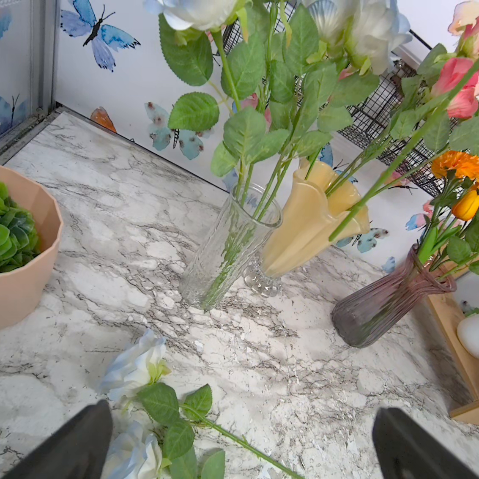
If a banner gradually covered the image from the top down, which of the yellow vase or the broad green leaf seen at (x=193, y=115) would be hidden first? the broad green leaf
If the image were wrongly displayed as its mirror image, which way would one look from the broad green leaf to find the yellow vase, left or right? left
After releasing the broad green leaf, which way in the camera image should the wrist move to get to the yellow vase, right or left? right
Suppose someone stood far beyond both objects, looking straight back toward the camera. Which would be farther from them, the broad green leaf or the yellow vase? the broad green leaf
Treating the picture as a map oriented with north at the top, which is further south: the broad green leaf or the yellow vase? the yellow vase
